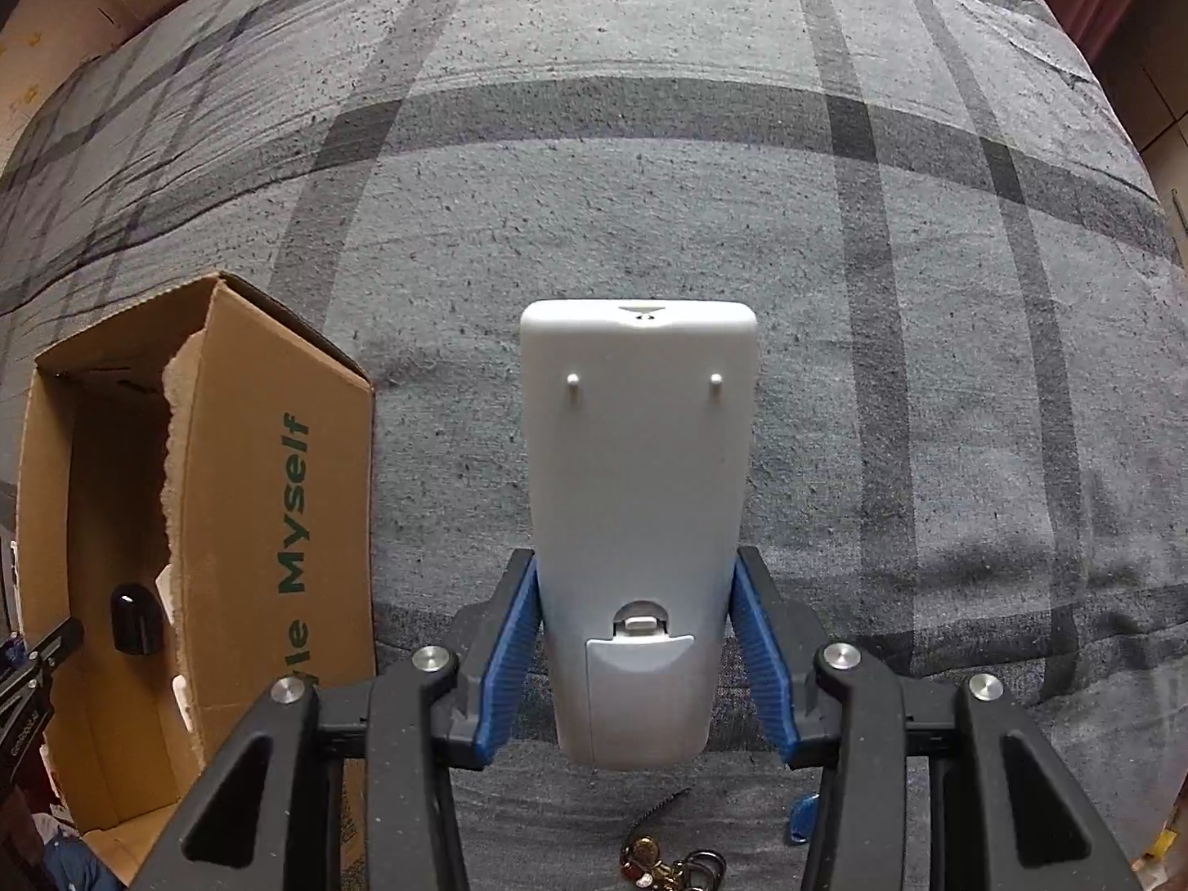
The real width of the white remote is roughly 0.043 meters.
Between the white remote and the bed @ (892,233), the object deeper in the scene is the bed.
